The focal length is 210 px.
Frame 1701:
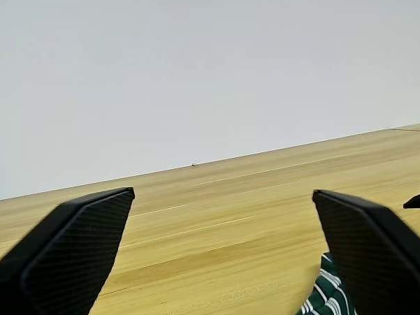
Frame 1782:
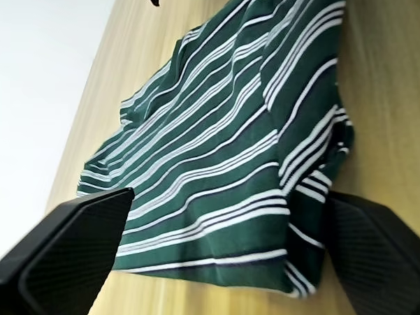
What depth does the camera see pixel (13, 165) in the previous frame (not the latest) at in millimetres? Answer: About 690 millimeters.
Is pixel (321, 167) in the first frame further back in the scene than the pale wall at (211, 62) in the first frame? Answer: No.
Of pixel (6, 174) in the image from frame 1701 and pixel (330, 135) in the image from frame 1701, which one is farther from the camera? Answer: Pixel (330, 135) in the image from frame 1701.
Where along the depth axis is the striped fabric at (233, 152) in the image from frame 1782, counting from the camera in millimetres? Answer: About 134 millimeters.
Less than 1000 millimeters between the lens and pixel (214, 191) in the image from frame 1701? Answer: Yes.
